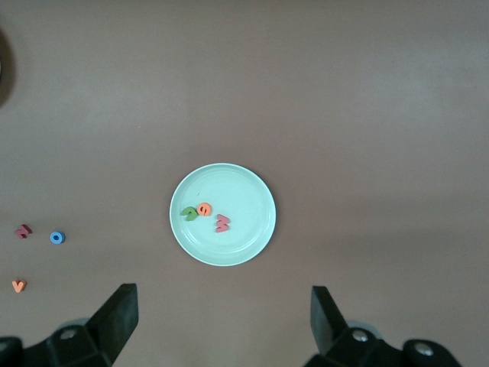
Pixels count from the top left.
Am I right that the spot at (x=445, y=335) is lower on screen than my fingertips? Yes
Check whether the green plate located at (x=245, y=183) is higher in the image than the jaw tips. Yes
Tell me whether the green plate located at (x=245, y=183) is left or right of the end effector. Right
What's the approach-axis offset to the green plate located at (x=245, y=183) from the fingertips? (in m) Approximately 0.400 meters
